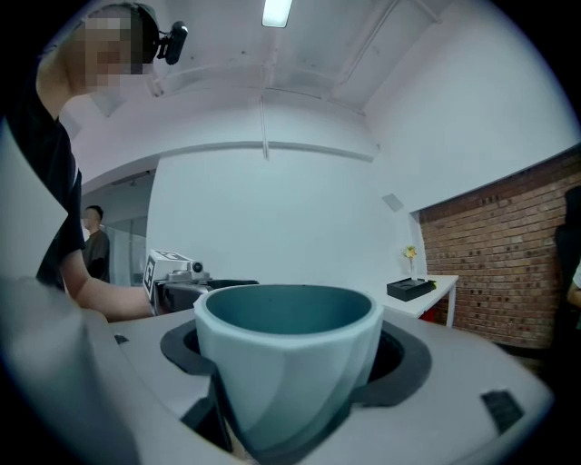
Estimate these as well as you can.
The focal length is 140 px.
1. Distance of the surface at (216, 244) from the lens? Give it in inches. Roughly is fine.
~34in
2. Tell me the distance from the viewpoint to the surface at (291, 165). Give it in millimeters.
~1083mm
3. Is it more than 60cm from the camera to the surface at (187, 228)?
Yes
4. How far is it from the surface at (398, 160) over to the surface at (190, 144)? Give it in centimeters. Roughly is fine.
~202cm
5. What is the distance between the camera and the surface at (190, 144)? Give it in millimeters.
~888mm
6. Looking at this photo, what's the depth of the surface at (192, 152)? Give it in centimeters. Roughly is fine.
~92cm
